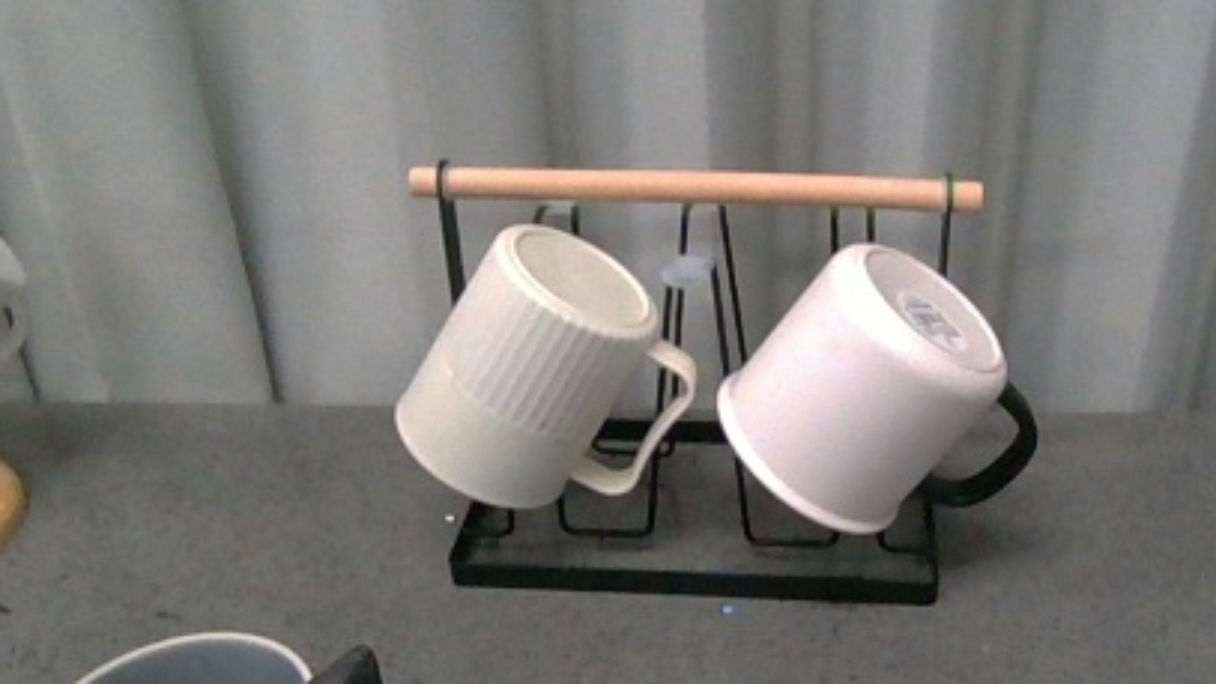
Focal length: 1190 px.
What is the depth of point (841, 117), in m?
0.645
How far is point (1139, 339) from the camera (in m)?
0.683
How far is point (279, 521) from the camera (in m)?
0.598
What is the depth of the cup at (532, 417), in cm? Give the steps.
Physical size ~ 11.4 cm
Edge pixels: (480, 501), (624, 271)
Size in the image = sqrt((624 - 480)**2 + (501 - 271)**2) = 271 px
Distance from the camera = focal length * physical size / size in the image = 1190 * 11.4 / 271 = 50.1 cm
